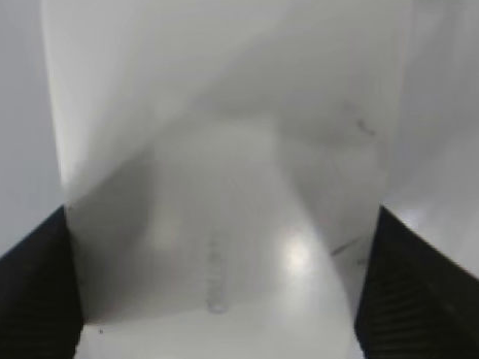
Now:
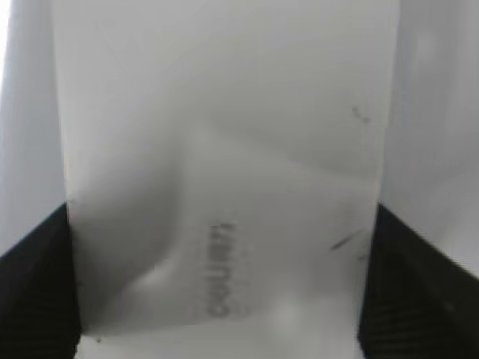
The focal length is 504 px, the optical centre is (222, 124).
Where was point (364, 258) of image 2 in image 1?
on the gripper
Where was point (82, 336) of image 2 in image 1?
on the gripper
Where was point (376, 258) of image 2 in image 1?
on the gripper
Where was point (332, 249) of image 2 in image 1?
moved
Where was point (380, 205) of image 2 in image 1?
on the gripper
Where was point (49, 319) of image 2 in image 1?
on the gripper
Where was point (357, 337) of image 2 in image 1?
on the gripper
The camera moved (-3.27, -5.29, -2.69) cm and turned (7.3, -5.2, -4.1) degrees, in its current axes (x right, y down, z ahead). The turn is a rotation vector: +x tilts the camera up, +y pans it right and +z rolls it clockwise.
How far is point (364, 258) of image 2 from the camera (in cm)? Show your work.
Same point in image 1: it moves with the camera, so can't triangulate
Estimated depth ≈ 10.4 cm
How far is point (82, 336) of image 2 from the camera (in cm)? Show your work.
Same point in image 1: it moves with the camera, so can't triangulate
Estimated depth ≈ 10.9 cm
